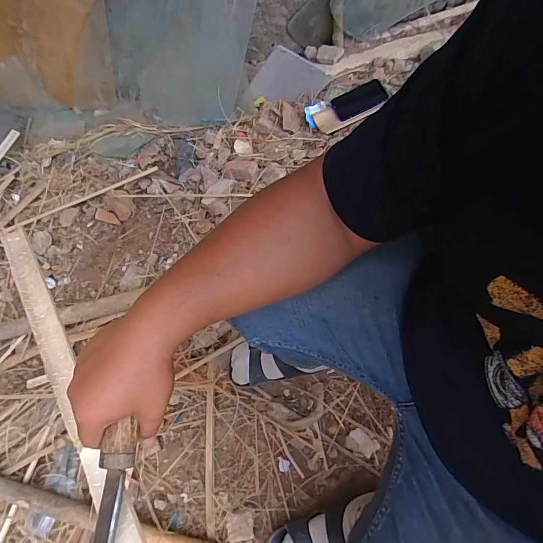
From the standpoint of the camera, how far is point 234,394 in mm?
798

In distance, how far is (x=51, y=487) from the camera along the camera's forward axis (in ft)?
2.383

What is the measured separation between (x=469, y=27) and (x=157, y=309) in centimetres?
31.5

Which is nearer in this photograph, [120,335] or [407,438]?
[120,335]

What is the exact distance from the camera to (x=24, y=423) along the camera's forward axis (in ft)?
2.588

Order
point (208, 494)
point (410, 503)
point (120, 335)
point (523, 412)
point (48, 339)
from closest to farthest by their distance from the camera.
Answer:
point (523, 412)
point (120, 335)
point (410, 503)
point (48, 339)
point (208, 494)

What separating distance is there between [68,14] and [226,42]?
378mm

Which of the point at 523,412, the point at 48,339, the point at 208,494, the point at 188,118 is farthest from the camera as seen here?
the point at 188,118

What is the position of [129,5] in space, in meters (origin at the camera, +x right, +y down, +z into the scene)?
(-0.327, -0.612, 0.877)

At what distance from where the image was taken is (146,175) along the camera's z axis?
105.0 centimetres

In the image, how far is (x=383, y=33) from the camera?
3.478 ft

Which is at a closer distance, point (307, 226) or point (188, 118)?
point (307, 226)

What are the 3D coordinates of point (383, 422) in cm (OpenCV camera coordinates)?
(22.1, 29.8, 75.4)

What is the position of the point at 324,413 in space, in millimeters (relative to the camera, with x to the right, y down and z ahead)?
(108, 288, 769)

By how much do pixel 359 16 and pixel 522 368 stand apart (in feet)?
3.402

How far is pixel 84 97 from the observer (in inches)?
43.01

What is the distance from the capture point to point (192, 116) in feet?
3.852

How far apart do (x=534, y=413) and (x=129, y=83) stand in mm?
1133

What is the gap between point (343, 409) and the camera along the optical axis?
2.512 feet

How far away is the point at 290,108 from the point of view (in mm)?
1053

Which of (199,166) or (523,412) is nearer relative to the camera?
(523,412)

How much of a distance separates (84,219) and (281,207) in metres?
0.849

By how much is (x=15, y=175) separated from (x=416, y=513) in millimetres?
1194
